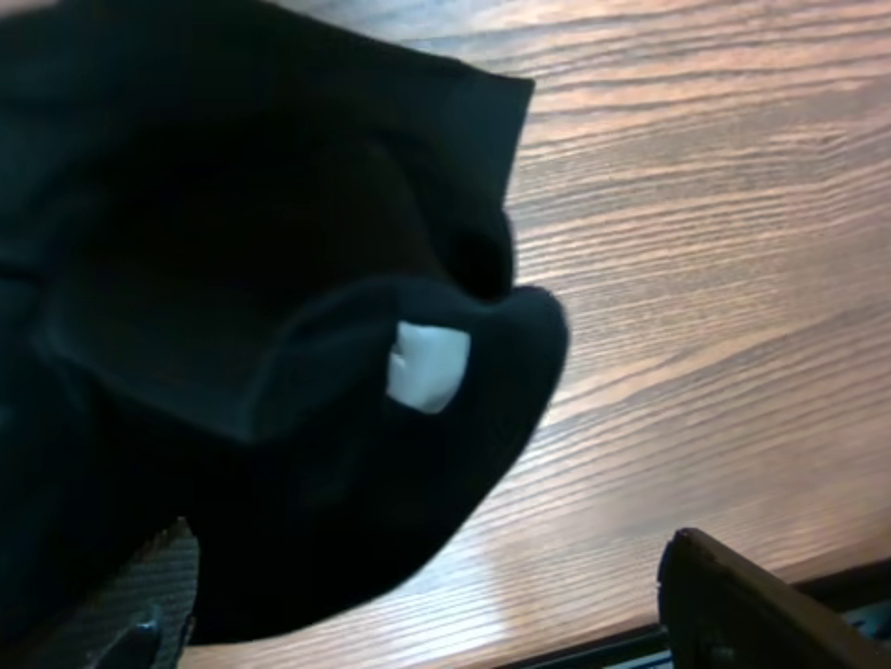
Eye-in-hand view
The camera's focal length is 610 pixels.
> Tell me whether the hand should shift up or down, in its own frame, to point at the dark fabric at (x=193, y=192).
up
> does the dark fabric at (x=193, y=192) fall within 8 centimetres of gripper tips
no
